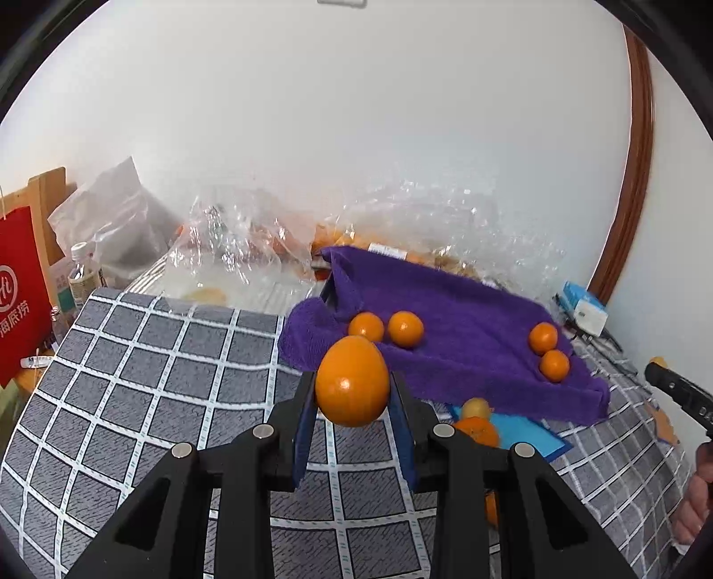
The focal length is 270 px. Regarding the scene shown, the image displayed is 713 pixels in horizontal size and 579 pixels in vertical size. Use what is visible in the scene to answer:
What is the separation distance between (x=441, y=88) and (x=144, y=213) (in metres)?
0.571

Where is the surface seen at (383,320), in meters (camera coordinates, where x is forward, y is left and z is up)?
(0.291, -0.034, -0.014)

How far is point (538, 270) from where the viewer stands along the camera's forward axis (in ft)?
1.473

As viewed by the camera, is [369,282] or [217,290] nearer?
[217,290]

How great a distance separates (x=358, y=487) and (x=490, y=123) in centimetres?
58.2

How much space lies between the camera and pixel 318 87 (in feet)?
1.175

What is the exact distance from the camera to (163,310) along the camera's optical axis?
214 mm

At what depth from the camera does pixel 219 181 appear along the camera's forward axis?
1.414 feet

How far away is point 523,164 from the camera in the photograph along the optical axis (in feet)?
1.383

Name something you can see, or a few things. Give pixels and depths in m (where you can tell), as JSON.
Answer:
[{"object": "purple towel", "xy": [468, 338], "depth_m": 0.298}, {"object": "red paper bag", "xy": [19, 293]}]

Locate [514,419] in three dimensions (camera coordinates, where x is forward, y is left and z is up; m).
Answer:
(0.207, -0.151, -0.104)

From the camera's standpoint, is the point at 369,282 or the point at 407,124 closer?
the point at 369,282

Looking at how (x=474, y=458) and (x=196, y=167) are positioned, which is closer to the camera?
(x=474, y=458)

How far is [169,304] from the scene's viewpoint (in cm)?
22.2

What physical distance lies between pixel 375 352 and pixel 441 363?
0.106 metres

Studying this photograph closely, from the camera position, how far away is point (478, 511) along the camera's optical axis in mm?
44

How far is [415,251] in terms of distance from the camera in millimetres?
416

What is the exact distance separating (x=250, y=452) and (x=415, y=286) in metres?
0.332
